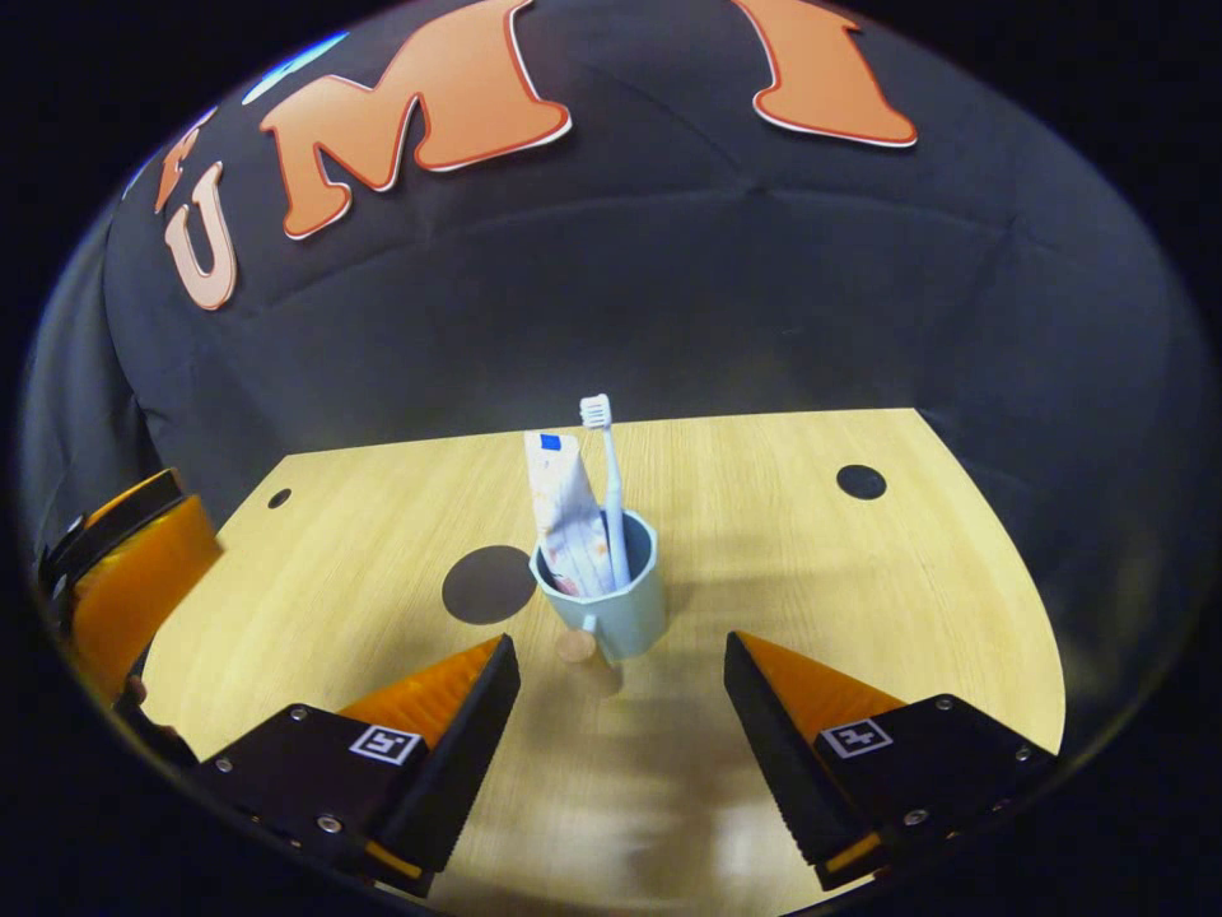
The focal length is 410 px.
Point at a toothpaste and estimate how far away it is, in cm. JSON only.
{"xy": [572, 530], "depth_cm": 24.6}
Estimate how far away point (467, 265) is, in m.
0.351
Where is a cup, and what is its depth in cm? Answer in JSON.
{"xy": [628, 613], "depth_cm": 22.6}
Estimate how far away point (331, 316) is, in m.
0.403
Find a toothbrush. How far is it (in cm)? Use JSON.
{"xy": [593, 405], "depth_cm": 23.4}
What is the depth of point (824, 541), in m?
0.317
